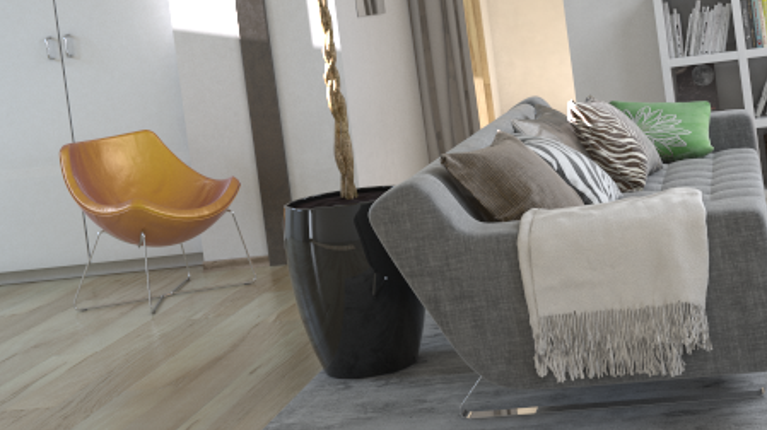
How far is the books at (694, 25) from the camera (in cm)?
728.6
